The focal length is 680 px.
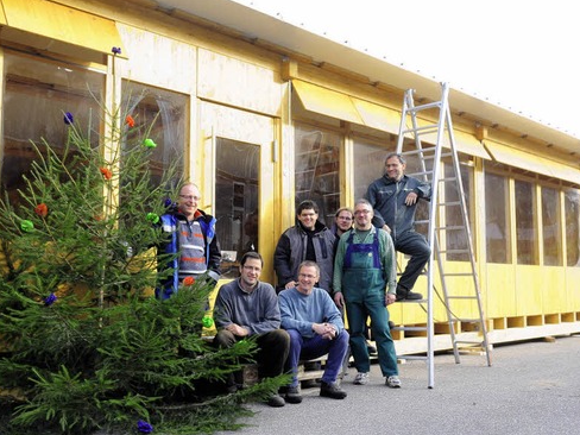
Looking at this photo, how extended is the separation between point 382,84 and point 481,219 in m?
3.03

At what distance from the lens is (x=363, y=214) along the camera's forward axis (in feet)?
21.3

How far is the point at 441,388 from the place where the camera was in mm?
6488

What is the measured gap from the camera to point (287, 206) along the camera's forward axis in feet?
24.2

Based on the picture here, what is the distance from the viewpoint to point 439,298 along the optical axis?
28.6 feet

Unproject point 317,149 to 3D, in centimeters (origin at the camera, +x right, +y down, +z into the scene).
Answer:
(32, -79, 792)

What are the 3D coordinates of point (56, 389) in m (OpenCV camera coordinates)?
(-1.40, 1.03, 4.03)

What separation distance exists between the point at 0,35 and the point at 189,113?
1899 mm

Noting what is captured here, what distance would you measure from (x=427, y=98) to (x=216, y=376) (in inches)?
235

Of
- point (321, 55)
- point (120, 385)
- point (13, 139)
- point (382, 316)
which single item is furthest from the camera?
point (321, 55)

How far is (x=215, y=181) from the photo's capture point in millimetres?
6686

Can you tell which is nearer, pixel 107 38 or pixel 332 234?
pixel 107 38

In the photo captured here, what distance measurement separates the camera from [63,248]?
453 cm

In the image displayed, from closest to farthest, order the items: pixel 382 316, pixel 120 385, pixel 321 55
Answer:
pixel 120 385, pixel 382 316, pixel 321 55

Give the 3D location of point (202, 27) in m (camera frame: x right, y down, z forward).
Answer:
(-0.87, -1.88, 6.74)

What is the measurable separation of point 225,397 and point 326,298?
1.59 meters

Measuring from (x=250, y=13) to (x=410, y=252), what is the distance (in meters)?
2.87

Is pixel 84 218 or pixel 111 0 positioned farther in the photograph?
pixel 111 0

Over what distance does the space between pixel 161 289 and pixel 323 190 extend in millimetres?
3227

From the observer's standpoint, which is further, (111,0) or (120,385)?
(111,0)

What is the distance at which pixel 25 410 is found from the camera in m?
4.44

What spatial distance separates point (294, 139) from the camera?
760 centimetres

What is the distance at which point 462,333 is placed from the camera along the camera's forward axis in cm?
997
